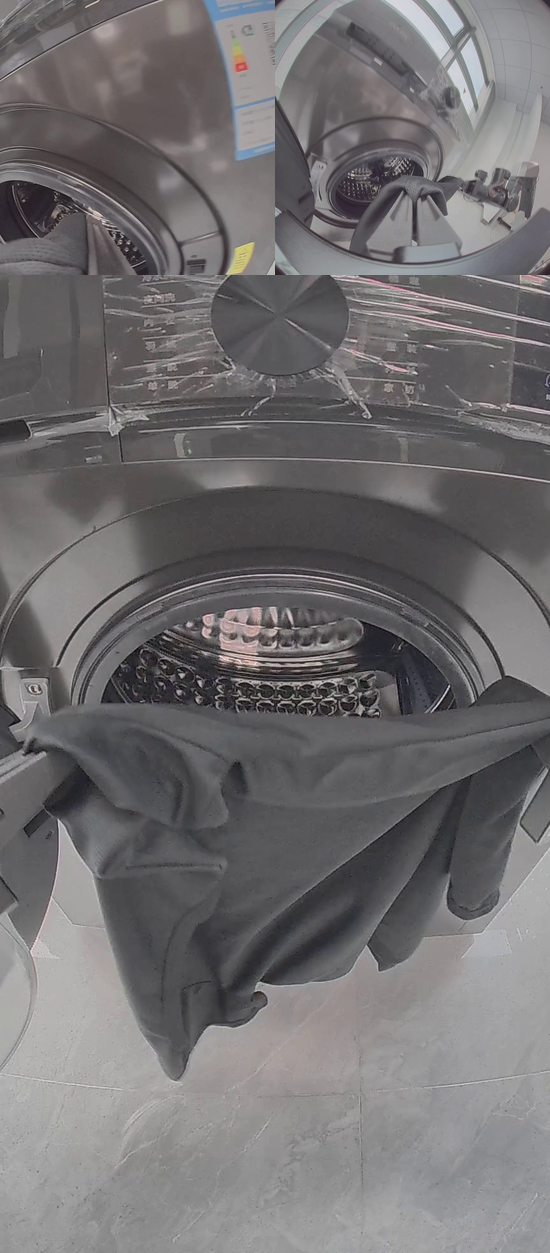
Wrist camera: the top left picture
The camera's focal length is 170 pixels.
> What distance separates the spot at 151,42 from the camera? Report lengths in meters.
Maybe 0.100 meters.
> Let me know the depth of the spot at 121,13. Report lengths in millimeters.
That's 94 millimeters.
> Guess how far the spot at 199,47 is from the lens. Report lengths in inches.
The spot at 199,47 sits about 3.9 inches away.
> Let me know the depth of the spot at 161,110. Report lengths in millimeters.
I'd estimate 115 millimeters.
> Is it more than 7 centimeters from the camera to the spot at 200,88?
yes
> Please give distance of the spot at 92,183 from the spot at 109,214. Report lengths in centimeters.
They're about 3.6 centimeters apart.
